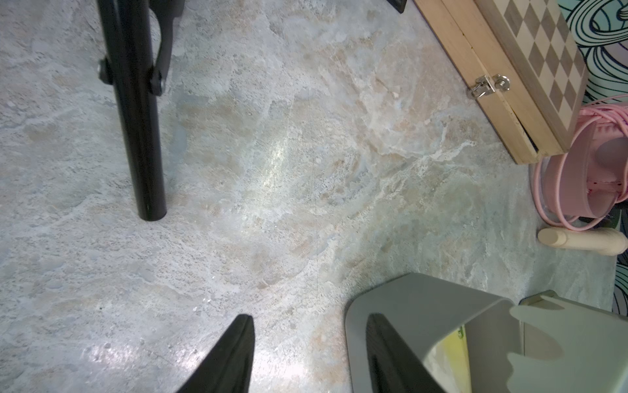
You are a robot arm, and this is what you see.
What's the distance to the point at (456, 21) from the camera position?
about 244 mm
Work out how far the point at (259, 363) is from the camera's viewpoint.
about 179 mm
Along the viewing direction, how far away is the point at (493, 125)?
about 313 mm
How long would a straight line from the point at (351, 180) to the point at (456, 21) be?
about 210 mm
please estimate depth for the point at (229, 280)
about 171 mm
